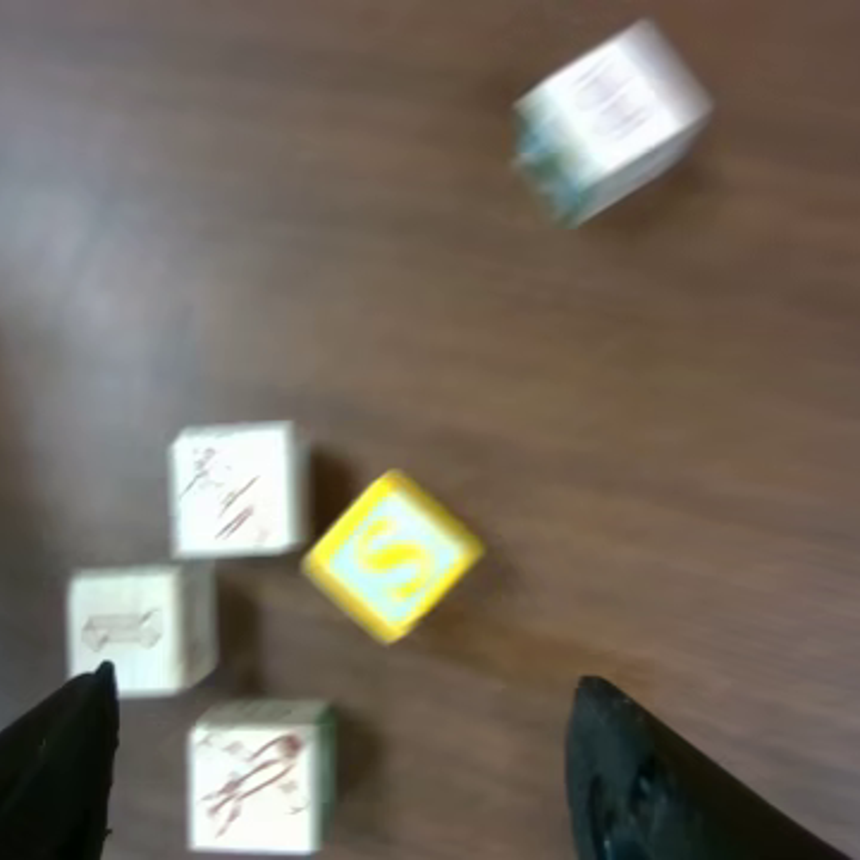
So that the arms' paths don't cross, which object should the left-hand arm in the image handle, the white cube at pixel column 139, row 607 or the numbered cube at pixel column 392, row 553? The white cube
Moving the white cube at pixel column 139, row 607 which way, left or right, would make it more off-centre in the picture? Left
